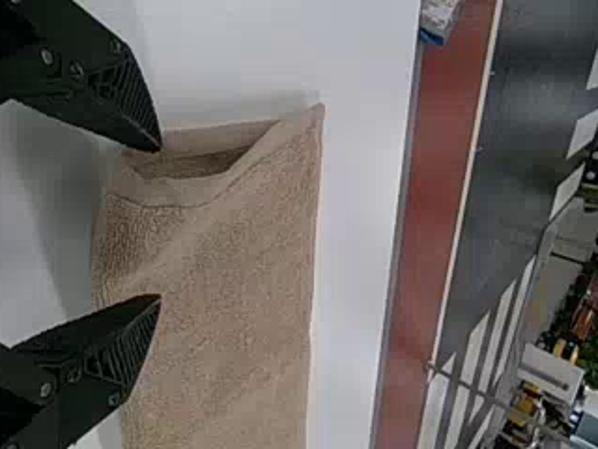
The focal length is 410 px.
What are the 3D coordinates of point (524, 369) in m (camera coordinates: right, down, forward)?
(3.905, 2.515, 6.887)

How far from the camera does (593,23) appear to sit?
4601 millimetres

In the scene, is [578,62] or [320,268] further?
[578,62]

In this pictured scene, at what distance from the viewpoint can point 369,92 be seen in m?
0.34

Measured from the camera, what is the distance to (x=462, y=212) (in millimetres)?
3044

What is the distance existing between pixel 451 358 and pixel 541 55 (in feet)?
9.66

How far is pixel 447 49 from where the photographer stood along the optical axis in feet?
6.97

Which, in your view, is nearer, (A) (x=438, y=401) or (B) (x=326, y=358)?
(B) (x=326, y=358)

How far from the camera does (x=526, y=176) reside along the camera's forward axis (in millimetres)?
4246

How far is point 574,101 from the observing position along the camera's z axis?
5062mm

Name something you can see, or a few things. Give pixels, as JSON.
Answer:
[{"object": "towel", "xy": [230, 270]}]

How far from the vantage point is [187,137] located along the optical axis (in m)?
0.23

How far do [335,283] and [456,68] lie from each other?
2.27 metres

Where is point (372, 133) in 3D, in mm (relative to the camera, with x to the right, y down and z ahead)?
(66, -81, 361)

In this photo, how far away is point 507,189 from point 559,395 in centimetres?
466.7

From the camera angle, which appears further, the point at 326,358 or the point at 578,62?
the point at 578,62

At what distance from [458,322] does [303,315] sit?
3951mm

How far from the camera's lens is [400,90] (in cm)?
37.0
